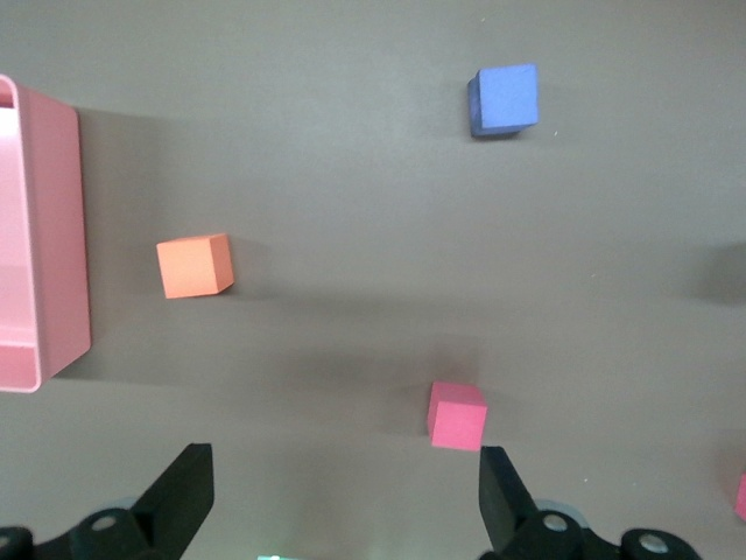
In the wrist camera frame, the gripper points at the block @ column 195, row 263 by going up.
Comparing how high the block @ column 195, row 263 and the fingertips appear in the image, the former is higher.
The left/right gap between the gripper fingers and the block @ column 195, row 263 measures 0.191 m left.
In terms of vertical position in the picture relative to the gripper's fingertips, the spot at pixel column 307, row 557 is further down.
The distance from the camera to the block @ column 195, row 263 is 0.498 m.
